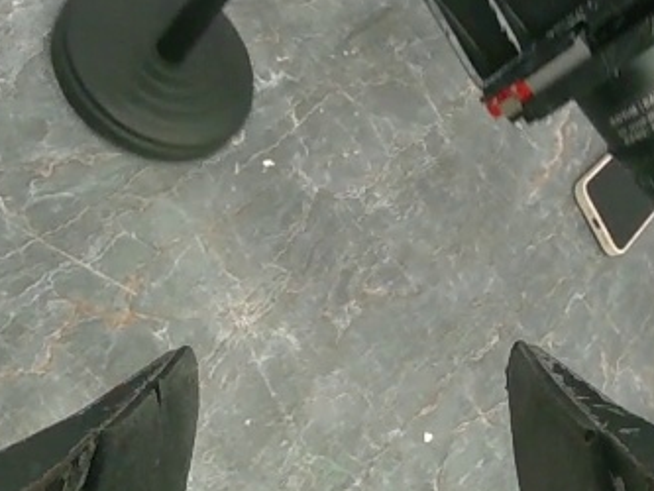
Which has the larger distance to the camera, the spot at (476,215) or the spot at (83,207)? Reply in plain English.
=> Out of the spot at (476,215) and the spot at (83,207), the one further from the camera is the spot at (476,215).
Which one's further back, the spot at (305,387) or the spot at (395,75)? Reply in plain English.
=> Between the spot at (395,75) and the spot at (305,387), the one that lies farther from the camera is the spot at (395,75).
If I'm looking through this camera, how far away is the spot at (429,32)? (Unit: inches) Reply in plain English.
=> In camera coordinates, the spot at (429,32) has a depth of 23.8 inches.
